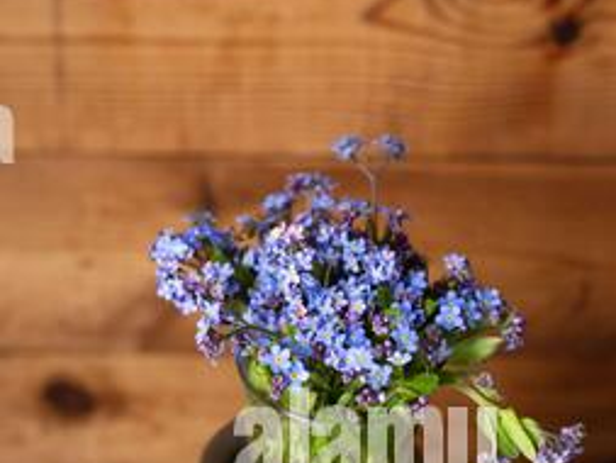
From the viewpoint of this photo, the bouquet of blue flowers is thirty-six inches away.
